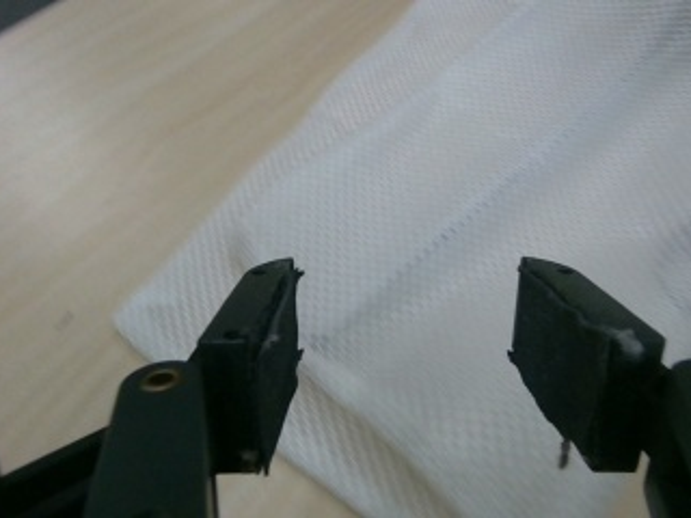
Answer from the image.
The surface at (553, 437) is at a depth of 16.9 cm.
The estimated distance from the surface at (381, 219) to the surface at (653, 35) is 20.4 cm.
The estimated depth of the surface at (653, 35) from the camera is 26.3 cm.
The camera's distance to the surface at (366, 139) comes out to 24.1 cm.
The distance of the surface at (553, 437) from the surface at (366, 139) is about 16.1 cm.
